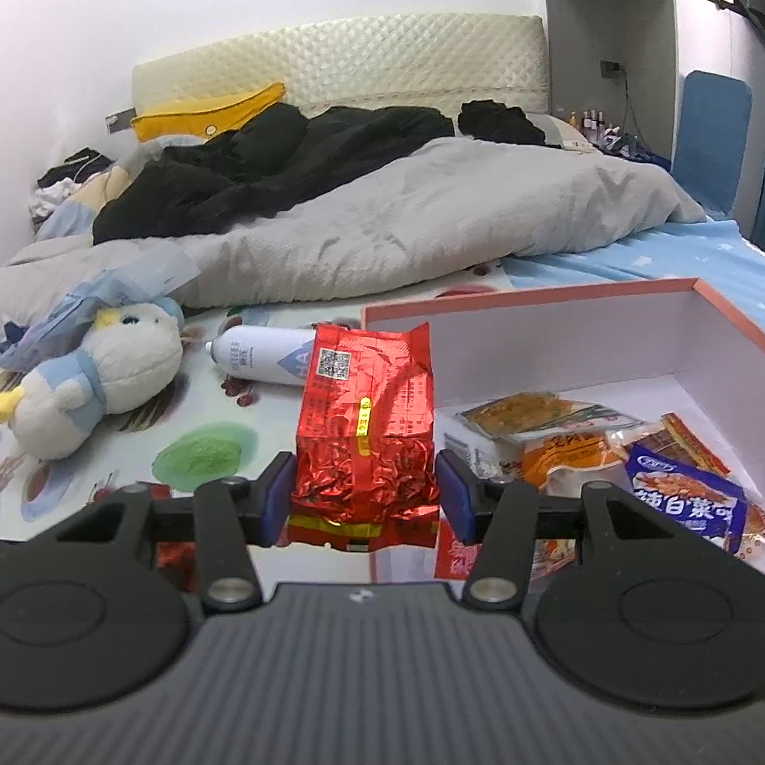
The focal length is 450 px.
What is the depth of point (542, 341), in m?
0.382
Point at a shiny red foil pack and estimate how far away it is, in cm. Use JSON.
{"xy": [366, 421], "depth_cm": 15.3}
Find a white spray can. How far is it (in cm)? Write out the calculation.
Pixel: (260, 355)
Edge pixels: (257, 382), (261, 326)
Span in pixels = √((261 − 257)² + (382 − 326)²) = 56 px
Actual span ≈ 5.9 cm
Distance = focal length × actual span ÷ span in pixels = 450 × 5.9 ÷ 56 = 47.4 cm
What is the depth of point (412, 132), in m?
0.821
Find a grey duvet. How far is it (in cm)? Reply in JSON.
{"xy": [416, 222], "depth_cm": 60.6}
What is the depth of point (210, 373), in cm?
50.8
